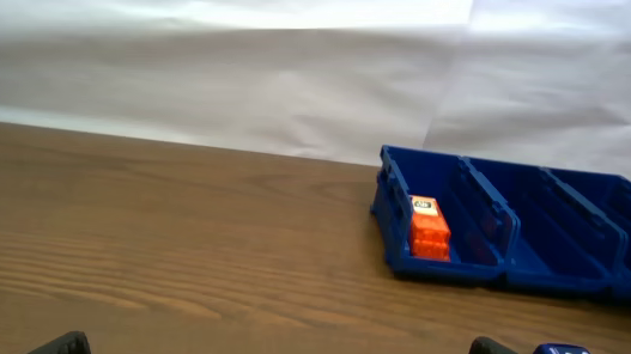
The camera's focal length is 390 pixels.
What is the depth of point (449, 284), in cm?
39.1
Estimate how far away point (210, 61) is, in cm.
55.4
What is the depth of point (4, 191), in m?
0.45
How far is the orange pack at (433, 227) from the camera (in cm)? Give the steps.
Physical span ≈ 3.8 cm
Endpoints: (411, 227), (448, 227)
Span in the image = 448 - 411 = 37 px
Distance from the camera = focal length * physical span / span in the image = 390 * 3.8 / 37 = 40.1 cm
